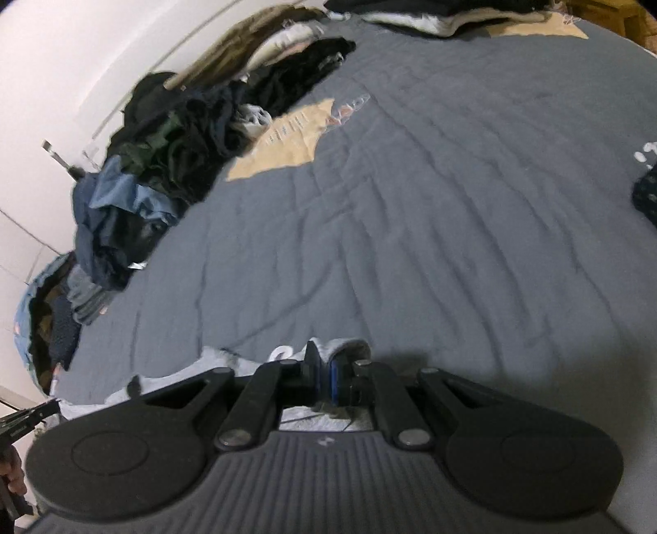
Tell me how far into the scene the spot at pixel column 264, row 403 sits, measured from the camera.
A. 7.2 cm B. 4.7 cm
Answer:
A.
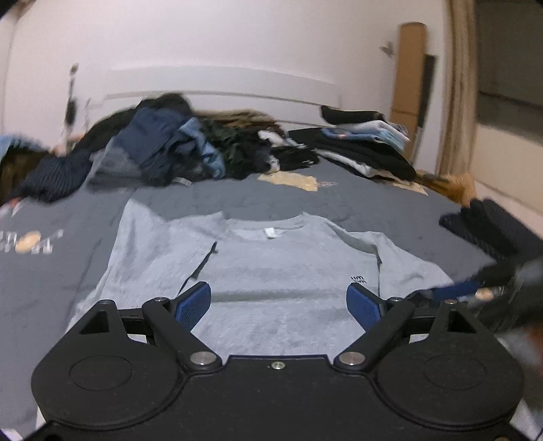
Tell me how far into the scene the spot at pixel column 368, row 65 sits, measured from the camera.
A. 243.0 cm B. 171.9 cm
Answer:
B.
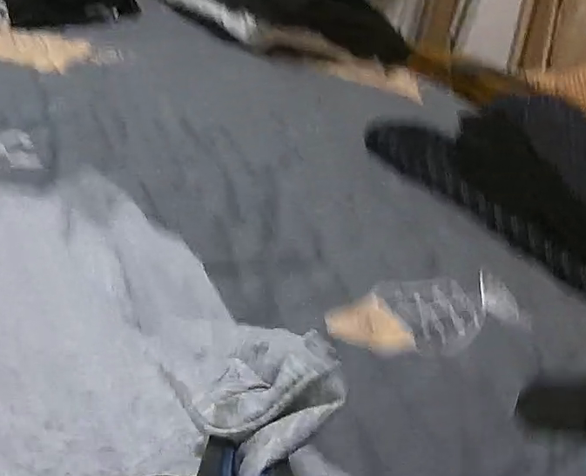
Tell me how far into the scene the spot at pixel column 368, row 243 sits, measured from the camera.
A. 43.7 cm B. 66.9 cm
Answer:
A.
